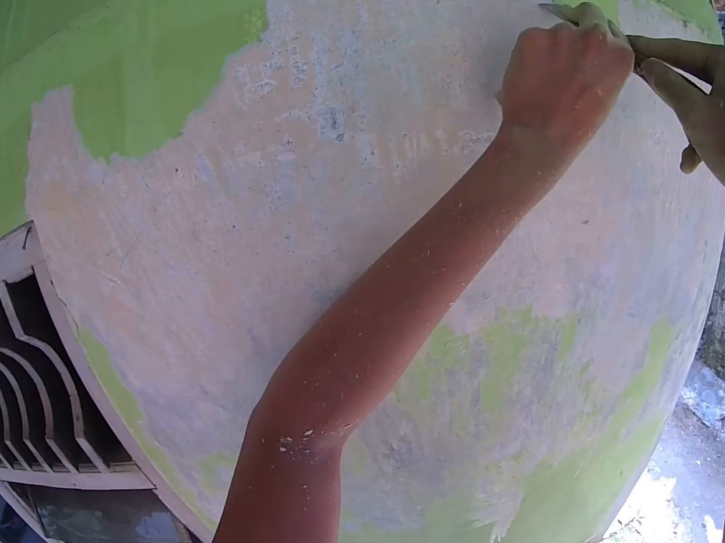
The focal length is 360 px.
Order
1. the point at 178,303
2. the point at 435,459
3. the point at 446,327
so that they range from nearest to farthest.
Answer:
the point at 178,303
the point at 446,327
the point at 435,459

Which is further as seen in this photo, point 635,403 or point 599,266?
point 635,403

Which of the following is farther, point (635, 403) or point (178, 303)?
point (635, 403)

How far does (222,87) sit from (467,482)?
0.489 metres

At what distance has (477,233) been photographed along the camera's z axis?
201 mm

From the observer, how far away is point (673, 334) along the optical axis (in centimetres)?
38.3

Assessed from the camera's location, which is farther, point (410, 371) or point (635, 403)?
point (635, 403)

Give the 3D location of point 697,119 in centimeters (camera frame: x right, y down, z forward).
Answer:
(17.3, -8.9, 11.3)

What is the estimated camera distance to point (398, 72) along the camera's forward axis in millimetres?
224

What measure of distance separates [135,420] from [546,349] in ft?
1.402

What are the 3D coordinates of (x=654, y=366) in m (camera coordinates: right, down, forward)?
(0.439, 0.136, 0.394)

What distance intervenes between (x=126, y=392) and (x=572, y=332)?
45.4cm

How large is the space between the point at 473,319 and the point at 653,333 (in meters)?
0.311

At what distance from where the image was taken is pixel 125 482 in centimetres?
33.1

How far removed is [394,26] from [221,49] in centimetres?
12.0

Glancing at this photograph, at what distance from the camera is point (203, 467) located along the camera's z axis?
12.08 inches

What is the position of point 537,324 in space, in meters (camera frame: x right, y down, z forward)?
(0.172, 0.051, 0.321)

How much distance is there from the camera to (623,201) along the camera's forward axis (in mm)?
289

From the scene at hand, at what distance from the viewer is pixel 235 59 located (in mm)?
201

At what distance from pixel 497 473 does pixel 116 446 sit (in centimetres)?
48.8

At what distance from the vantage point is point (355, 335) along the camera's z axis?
205 millimetres

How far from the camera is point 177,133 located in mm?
211

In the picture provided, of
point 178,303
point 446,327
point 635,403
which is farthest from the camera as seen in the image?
point 635,403
